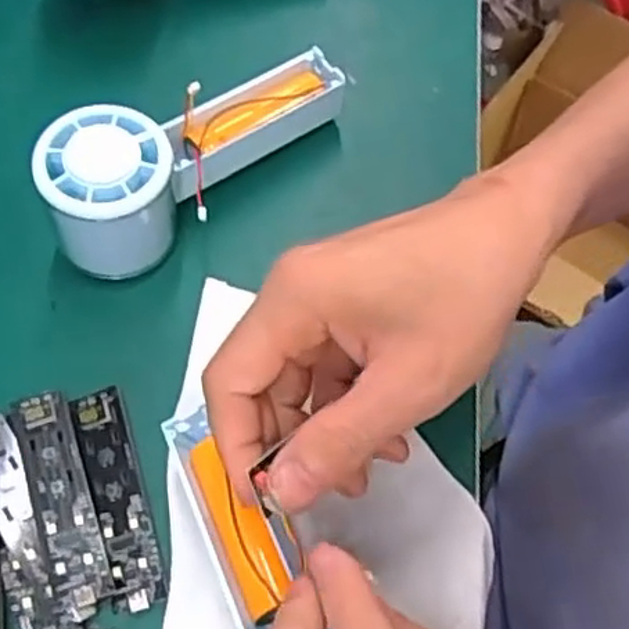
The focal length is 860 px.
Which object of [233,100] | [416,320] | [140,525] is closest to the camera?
[416,320]

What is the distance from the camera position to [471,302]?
286 mm

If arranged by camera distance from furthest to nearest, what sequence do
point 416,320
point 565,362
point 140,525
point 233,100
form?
point 565,362 → point 233,100 → point 140,525 → point 416,320

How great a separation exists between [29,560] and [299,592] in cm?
12.4

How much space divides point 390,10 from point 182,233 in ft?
0.596

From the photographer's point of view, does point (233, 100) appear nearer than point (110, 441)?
No

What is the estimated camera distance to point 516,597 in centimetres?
46.2

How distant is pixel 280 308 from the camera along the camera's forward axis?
279 mm

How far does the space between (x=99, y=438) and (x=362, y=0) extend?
0.279 m

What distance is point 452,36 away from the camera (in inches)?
18.21

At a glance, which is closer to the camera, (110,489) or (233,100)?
(110,489)

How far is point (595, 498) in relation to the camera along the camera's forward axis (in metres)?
0.386

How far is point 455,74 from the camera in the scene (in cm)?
44.2

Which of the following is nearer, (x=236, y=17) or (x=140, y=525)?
(x=140, y=525)

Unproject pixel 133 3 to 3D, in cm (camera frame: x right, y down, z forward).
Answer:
(-10.1, -17.3, 46.9)

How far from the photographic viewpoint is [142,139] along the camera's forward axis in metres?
0.357

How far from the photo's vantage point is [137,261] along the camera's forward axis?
386 millimetres

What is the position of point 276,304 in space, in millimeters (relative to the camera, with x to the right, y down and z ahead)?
(-13, -4, 279)

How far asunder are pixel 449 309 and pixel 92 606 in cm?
17.8

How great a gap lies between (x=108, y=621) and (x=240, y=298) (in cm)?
14.6

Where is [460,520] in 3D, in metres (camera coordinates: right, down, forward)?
(0.058, 0.082, 0.349)

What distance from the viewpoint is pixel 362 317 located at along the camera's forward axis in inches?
11.01

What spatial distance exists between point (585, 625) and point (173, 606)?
7.85 inches
